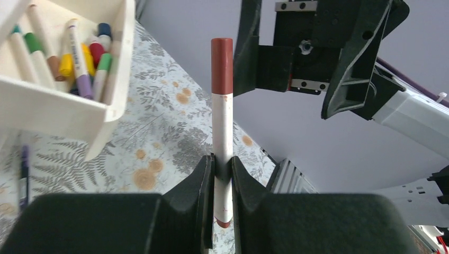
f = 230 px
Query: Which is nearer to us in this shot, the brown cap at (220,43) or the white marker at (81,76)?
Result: the brown cap
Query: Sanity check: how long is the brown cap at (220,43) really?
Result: approximately 3.0 cm
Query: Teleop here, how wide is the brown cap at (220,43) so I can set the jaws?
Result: approximately 1.2 cm
